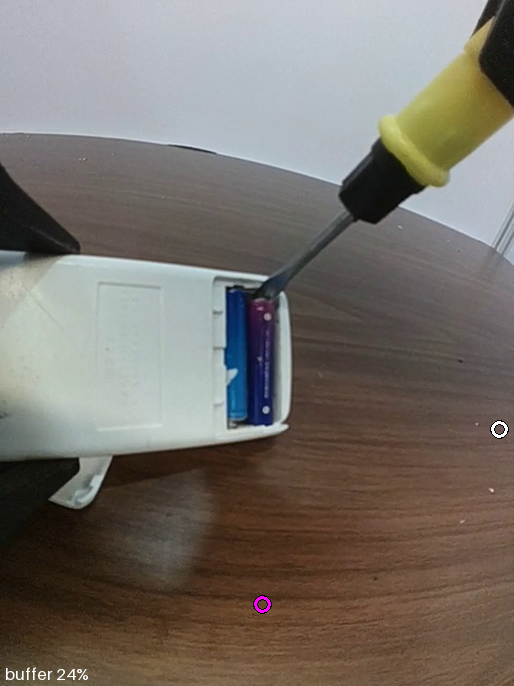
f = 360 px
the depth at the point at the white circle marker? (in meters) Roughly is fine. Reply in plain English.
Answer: That's 0.16 meters.
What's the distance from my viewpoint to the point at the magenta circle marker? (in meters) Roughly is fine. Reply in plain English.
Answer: Approximately 0.08 meters.
